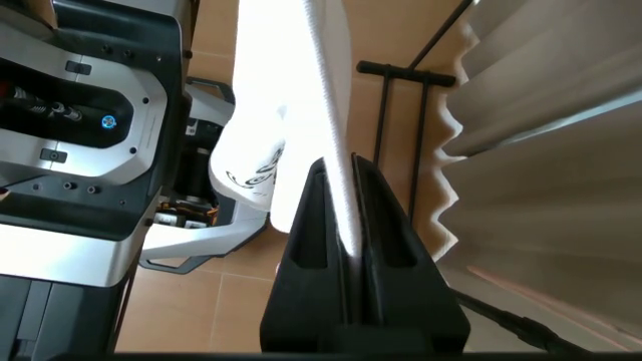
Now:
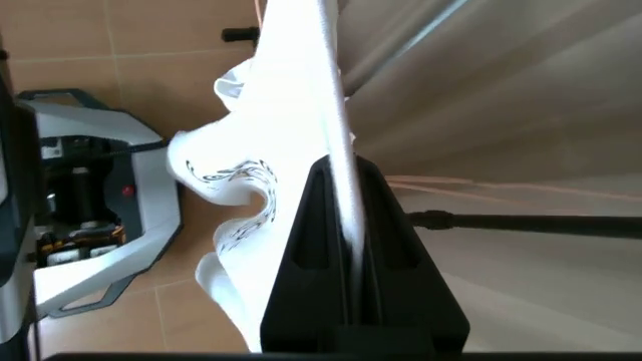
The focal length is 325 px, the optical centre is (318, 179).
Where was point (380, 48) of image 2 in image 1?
[516, 118]
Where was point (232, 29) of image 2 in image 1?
[369, 62]
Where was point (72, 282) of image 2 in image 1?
[164, 243]
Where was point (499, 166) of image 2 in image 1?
[633, 296]
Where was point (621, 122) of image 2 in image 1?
out of view
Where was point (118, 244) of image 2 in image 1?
[208, 224]
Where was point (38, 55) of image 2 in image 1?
[207, 50]
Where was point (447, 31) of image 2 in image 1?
[607, 122]
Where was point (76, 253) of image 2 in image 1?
[175, 218]
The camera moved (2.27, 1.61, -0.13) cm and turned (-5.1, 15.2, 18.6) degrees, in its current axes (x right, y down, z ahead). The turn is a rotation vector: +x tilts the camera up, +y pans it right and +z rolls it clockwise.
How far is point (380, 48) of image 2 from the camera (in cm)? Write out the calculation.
Same point in image 1: (516, 118)
Lens distortion: small
With the camera's turn undone = (516, 118) rotated by (5.1, -15.2, -18.6) degrees = (386, 53)
Disparity in x = 386 - 380 = 6 px, too small to triangulate
Estimated depth ~ 95.7 cm
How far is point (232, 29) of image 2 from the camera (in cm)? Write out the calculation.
Same point in image 1: (369, 62)
Lens distortion: small
With the camera's turn undone = (369, 62) rotated by (5.1, -15.2, -18.6) degrees = (237, 31)
Disparity in x = 237 - 232 = 5 px, too small to triangulate
Estimated depth ~ 119.4 cm
